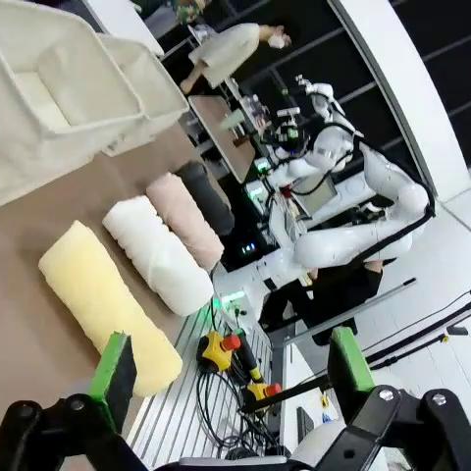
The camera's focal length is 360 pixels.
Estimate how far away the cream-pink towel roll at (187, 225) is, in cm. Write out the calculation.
True span ≈ 21.1 cm
Edges: (158, 179), (213, 265)
Apparent span = sqrt((213 - 158)^2 + (265 - 179)^2) = 102 px
Depth = focal length * true span / apparent span = 360 * 21.1 / 102 = 74.5 cm
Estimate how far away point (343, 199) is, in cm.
454.9
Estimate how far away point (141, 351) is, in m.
0.40
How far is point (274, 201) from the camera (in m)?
2.43
